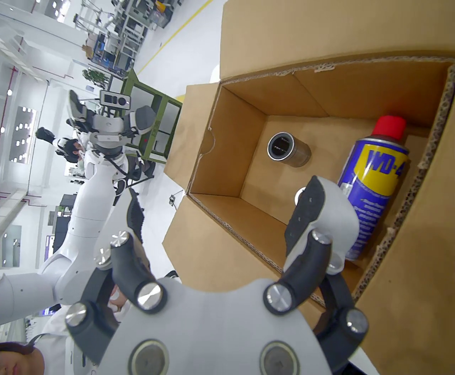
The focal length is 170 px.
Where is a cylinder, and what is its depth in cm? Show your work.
Location: (288, 150)
Opposite edges: (283, 162), (295, 137)
Span in the image = √((295 − 283)² + (162 − 137)²) = 28 px
Real span ≈ 4.7 cm
Distance = focal length × real span / span in the image = 170 × 4.7 / 28 = 28.5 cm
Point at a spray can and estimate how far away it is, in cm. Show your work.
Location: (373, 178)
Opposite edges: (342, 172), (392, 197)
Span in the image = √((392 − 342)² + (197 − 172)²) = 56 px
Real span ≈ 6.4 cm
Distance = focal length × real span / span in the image = 170 × 6.4 / 56 = 19.4 cm
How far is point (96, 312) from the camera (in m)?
0.062
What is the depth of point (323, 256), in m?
0.065
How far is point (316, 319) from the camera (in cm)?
14.5
